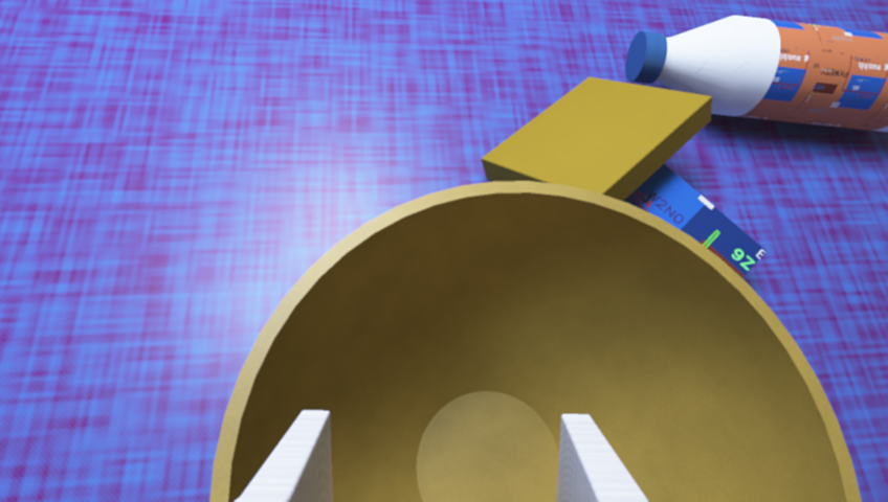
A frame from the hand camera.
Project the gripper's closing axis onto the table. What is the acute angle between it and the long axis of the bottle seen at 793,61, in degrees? 2 deg
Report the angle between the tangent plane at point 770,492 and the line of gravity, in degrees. 14 deg
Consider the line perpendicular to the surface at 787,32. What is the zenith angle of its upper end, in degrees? 3 deg
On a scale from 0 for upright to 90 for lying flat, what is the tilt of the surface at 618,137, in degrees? 57 deg
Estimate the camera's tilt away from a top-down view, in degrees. 24 deg
